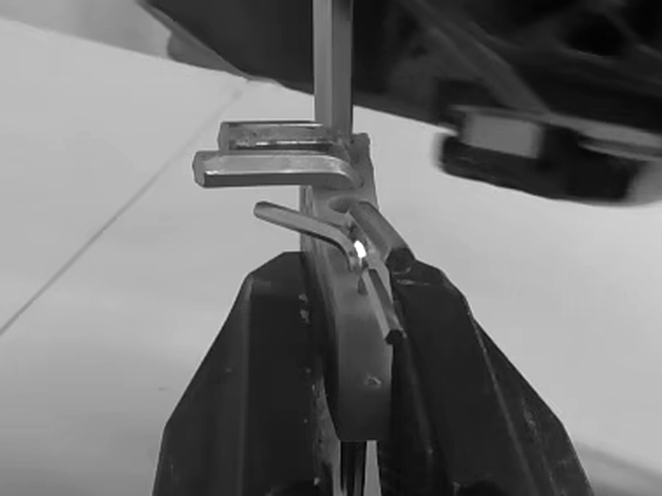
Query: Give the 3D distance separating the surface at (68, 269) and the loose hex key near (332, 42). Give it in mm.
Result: 265 mm.
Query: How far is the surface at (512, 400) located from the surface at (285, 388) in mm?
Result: 22 mm.
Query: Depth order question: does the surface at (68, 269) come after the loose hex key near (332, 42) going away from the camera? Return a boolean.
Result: True
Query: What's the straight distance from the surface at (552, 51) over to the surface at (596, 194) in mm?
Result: 40 mm.
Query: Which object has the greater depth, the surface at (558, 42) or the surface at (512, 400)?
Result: The surface at (558, 42).
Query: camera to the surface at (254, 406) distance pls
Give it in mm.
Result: 65 mm.
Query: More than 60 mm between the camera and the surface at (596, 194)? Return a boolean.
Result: True
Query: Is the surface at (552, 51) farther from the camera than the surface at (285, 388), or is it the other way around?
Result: The surface at (552, 51).
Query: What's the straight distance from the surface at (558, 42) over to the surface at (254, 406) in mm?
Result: 61 mm.
